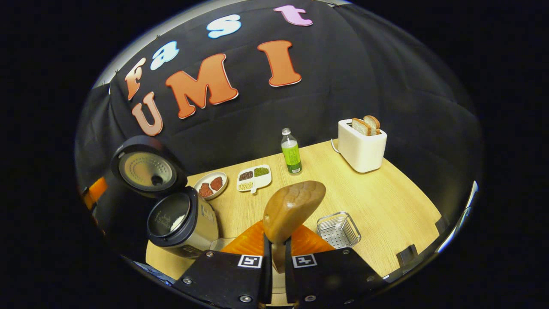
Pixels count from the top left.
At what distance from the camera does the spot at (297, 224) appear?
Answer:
8.4 cm
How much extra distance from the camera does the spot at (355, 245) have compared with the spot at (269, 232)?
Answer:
13.6 cm
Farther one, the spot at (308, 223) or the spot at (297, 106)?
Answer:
the spot at (297, 106)
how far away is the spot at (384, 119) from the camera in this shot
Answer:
62.9 cm
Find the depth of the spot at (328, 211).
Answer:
34.9 cm
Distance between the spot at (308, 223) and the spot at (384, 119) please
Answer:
81.8 cm
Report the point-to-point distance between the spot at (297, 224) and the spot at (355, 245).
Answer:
29.5 cm
